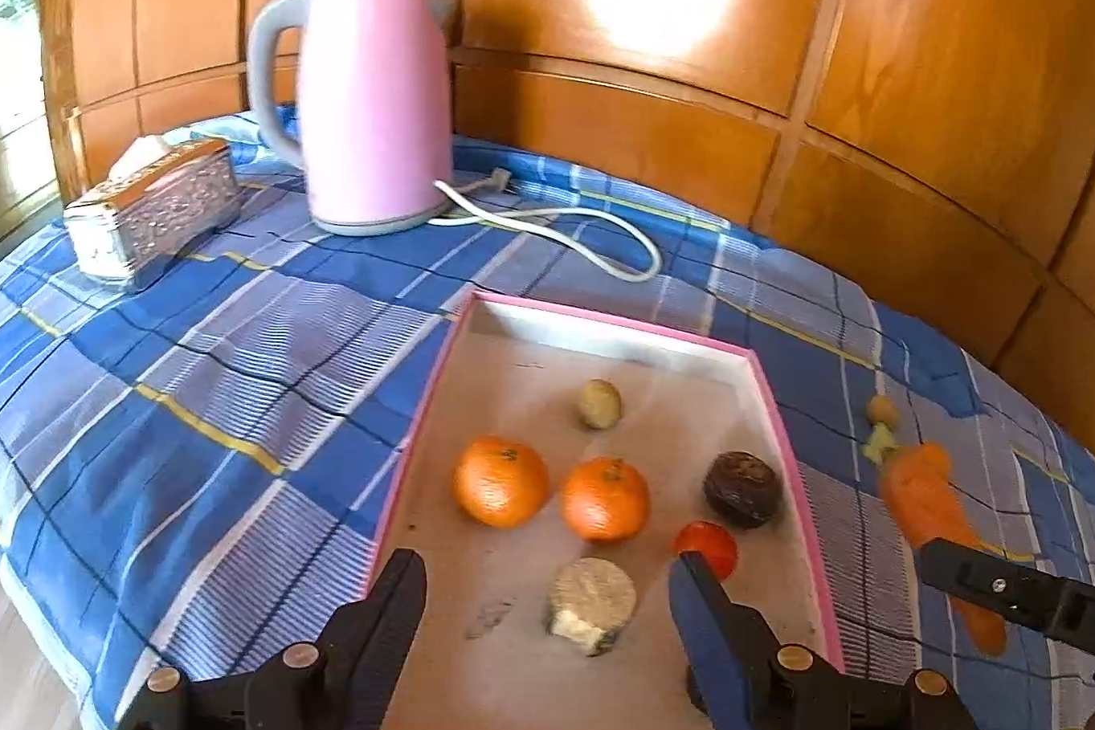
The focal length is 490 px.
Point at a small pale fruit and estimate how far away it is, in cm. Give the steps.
Position in the image: (601, 402)
Endpoints: (599, 379), (599, 430)
Apparent size = 430 − 379 = 51 px
Real size ≈ 2.7 cm
Depth = focal length × real size ÷ apparent size = 490 × 2.7 ÷ 51 = 25.9 cm
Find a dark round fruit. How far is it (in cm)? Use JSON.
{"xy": [744, 487], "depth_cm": 22.9}
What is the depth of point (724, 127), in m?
0.424
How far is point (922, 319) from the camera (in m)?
0.462
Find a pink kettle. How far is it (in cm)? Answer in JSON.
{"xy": [369, 102], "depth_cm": 32.3}
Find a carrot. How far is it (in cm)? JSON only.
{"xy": [926, 503], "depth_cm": 16.3}
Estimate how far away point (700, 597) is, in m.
0.096
